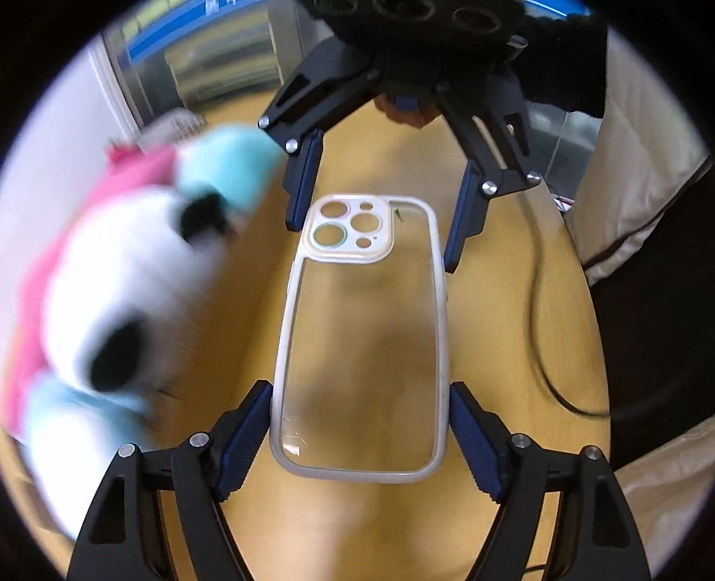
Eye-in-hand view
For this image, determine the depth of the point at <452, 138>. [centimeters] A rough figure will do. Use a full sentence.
The camera is separated from the point at <452, 138> by 33 centimeters.
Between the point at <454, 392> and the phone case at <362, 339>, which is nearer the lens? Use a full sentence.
Between the point at <454, 392> and the phone case at <362, 339>, the nearer to the camera turns out to be the point at <454, 392>.
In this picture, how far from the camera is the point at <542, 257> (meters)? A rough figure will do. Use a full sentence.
The point at <542, 257> sits 0.22 meters from the camera.
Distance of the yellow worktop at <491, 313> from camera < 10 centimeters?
no
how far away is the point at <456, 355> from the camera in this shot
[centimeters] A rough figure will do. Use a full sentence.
The distance between the lens and the point at <456, 355> is 18 centimeters.
